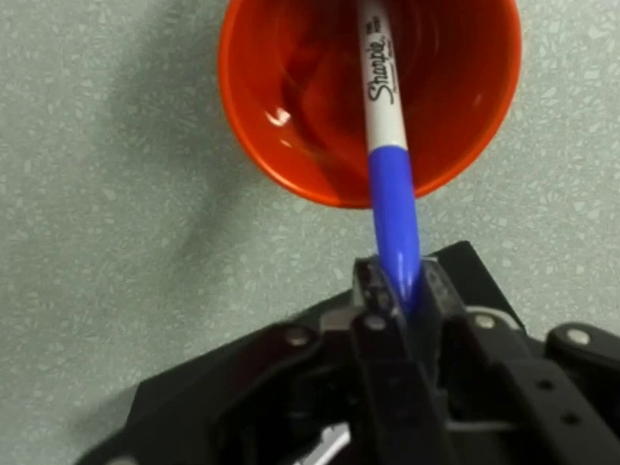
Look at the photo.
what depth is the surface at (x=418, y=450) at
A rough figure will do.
approximately 81 millimetres
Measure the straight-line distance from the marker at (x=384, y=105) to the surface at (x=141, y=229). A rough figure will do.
approximately 151 millimetres
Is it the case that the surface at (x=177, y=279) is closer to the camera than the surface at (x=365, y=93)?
no
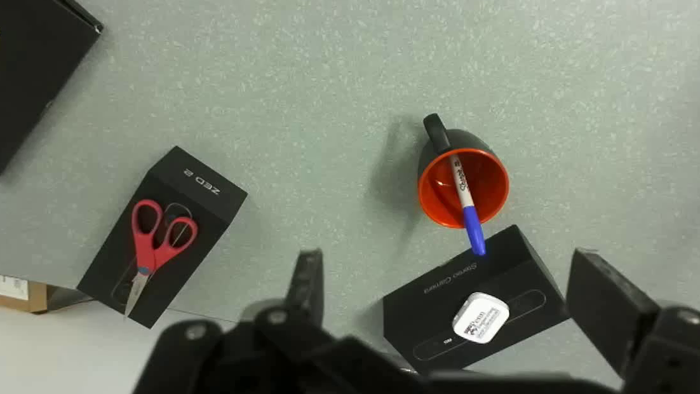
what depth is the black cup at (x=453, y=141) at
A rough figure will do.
approximately 469 millimetres
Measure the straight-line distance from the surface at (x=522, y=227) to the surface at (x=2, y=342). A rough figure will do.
approximately 870 millimetres
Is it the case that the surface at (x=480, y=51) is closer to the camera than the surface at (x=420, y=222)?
yes
